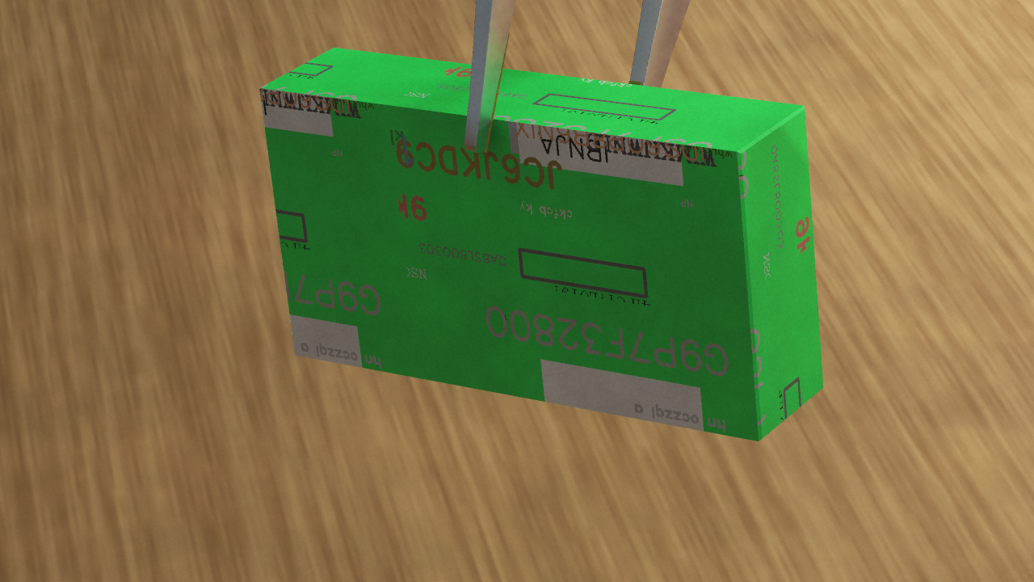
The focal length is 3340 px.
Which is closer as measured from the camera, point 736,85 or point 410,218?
point 410,218

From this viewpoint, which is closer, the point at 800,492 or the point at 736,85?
the point at 800,492

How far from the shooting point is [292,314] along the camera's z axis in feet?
3.470

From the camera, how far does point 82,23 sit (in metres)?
1.677

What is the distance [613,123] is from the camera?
38.17 inches

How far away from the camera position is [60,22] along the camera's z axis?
66.13 inches

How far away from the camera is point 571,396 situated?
3.302 feet

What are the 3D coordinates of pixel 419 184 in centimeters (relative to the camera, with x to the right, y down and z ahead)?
(-2.9, -3.2, 100.8)

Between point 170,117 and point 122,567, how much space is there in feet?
1.246

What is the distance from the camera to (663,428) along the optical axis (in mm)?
1305

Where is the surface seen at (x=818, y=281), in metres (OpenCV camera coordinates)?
(0.126, -0.004, 1.398)

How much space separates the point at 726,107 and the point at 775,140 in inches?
0.97

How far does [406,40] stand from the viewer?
5.360ft

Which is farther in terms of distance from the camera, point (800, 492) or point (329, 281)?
point (800, 492)

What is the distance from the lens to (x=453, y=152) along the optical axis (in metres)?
0.996

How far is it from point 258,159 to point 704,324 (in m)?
0.593

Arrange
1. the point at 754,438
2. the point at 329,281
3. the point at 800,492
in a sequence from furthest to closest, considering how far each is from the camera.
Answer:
the point at 800,492, the point at 329,281, the point at 754,438

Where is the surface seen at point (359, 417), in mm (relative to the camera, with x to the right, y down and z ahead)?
(-62, 50, 1327)

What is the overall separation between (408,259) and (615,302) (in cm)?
7.5

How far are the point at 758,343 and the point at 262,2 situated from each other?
76.5cm

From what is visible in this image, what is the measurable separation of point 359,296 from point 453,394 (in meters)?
0.303

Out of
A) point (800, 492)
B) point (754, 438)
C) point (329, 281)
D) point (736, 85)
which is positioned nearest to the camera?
point (754, 438)

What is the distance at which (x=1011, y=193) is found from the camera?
4.771 feet
